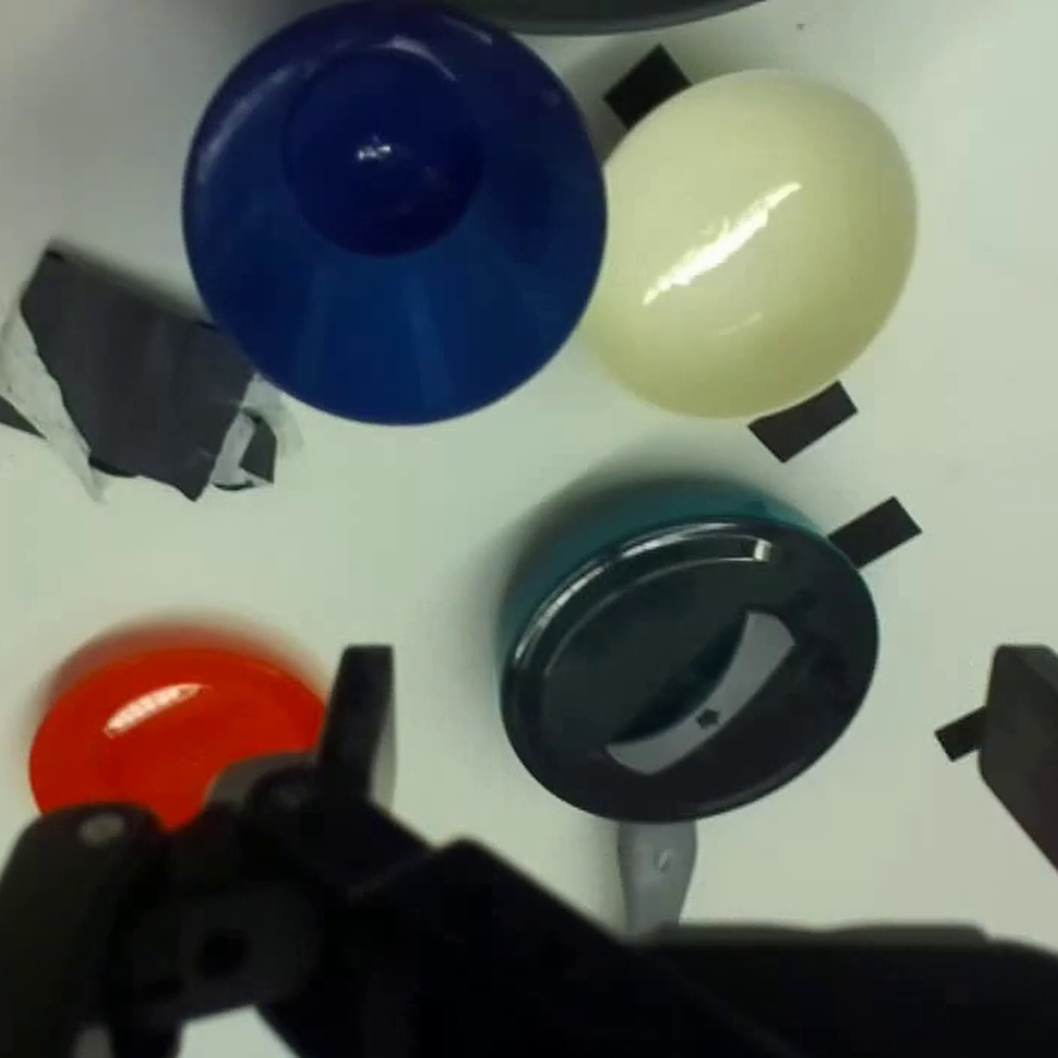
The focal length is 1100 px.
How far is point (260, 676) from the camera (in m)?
0.334
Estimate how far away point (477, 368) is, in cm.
22.1
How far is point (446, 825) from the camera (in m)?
0.380
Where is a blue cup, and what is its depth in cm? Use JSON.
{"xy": [390, 184], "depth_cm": 20.1}
